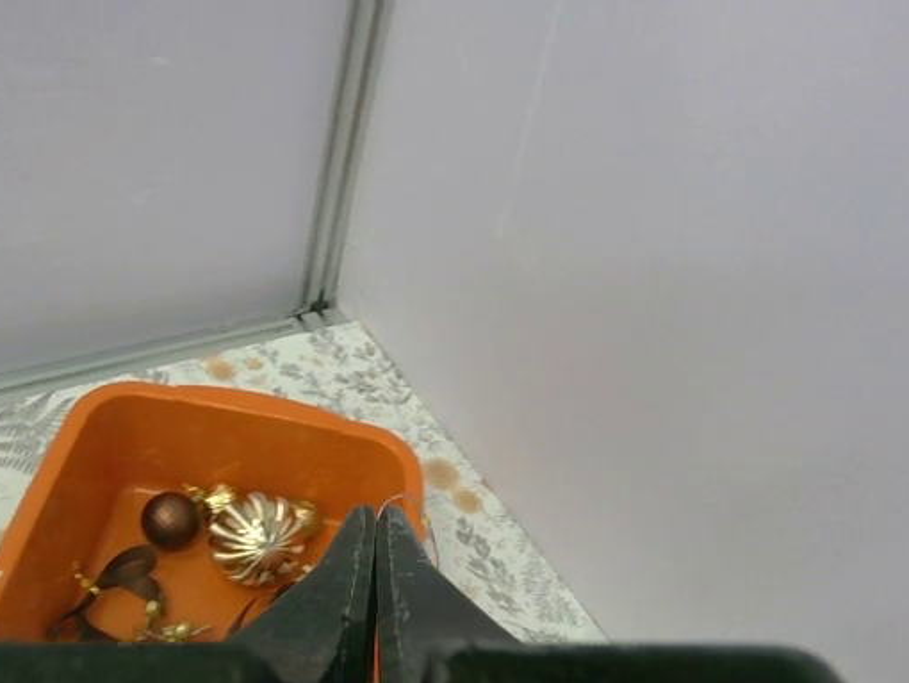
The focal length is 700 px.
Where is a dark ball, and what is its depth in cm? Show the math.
Position in the image: (170, 518)
Edges: (141, 521), (200, 521)
Size in pixels = 200 - 141 = 59 px
Physical size ≈ 4.6 cm
Depth = focal length * physical size / size in pixels = 700 * 4.6 / 59 = 54.6 cm
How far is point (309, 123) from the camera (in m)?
0.71
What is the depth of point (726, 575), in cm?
50.7
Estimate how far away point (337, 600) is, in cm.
9.2
